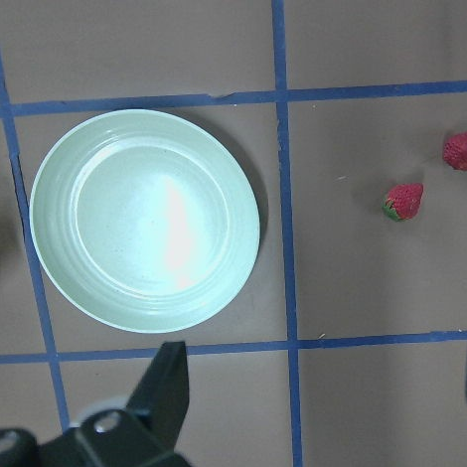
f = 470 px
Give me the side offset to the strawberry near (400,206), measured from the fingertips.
Right 7.6 centimeters
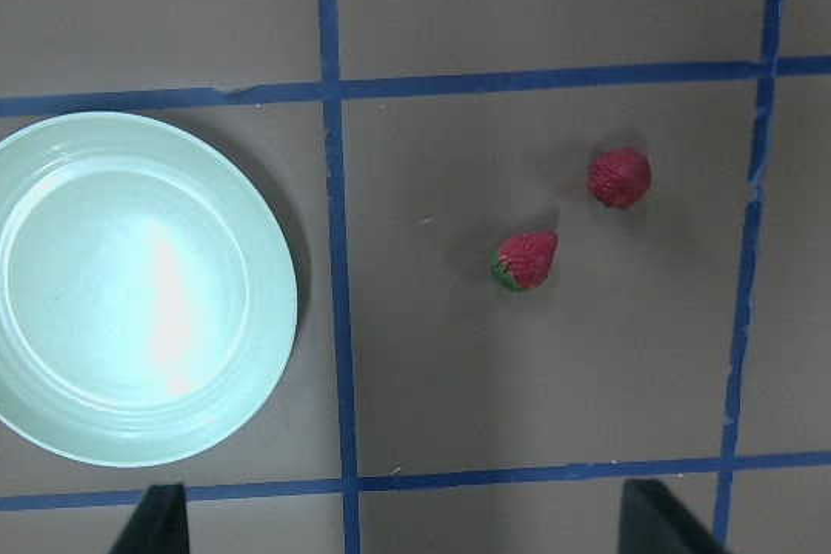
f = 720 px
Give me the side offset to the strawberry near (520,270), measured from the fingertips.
Right 7.6 centimeters
